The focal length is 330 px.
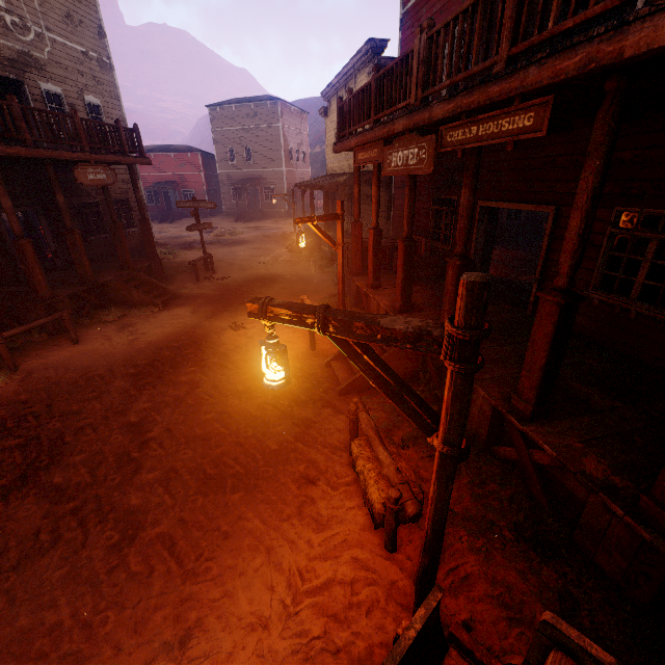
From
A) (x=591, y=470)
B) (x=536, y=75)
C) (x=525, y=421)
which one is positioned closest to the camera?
(x=536, y=75)

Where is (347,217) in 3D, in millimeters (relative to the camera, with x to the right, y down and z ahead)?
(898, -6842, 19812)

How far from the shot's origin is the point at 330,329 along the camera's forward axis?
7.41 feet

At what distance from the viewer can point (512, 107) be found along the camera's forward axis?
341cm

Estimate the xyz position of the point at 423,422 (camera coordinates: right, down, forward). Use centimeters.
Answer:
(65, 64, 237)

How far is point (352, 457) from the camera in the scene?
466 cm

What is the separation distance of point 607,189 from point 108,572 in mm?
9015

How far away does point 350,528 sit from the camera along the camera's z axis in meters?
4.06

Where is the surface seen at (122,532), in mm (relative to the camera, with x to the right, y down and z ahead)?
(-2605, 2477, 4117)

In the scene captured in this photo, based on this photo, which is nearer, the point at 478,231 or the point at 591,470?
the point at 591,470

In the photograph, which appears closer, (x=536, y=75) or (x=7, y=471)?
(x=536, y=75)

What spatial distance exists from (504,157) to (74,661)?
10625 millimetres

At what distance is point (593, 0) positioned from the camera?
267cm

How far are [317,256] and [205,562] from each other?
16.0m

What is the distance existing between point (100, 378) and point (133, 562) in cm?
493

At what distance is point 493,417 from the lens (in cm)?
487

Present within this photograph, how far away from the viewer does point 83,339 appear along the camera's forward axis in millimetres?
9352

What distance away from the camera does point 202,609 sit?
3338 mm

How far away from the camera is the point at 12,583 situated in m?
3.61

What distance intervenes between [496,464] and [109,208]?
14.0 metres

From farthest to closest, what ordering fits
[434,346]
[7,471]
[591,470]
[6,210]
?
[6,210] > [7,471] > [591,470] > [434,346]

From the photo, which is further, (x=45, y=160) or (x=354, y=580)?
(x=45, y=160)

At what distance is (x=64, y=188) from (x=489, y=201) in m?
15.3
